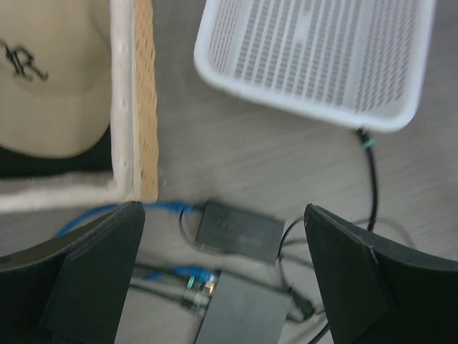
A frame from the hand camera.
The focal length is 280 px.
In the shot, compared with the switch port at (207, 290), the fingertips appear higher.
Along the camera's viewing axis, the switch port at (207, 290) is 36.8 centimetres out.
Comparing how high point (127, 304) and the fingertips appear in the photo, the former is lower.
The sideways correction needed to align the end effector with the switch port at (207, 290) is 2.5 centimetres left.
